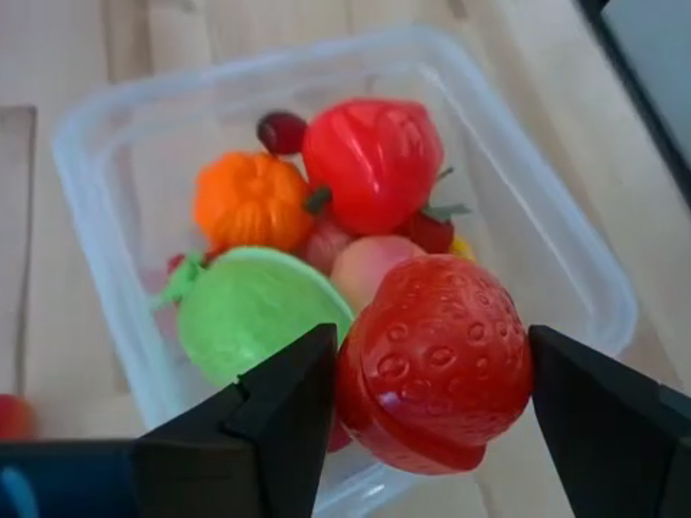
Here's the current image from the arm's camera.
What's the sideways correction so the jaws line up with the dark little cherry located at 279,127? Answer: left by 5.8 centimetres
What is the projected distance from the fingertips to the dark little cherry located at 279,127 along the approach direction? Answer: 11.5 centimetres
in gripper frame, up/down to the dark little cherry located at 279,127? Answer: up by 4.2 centimetres
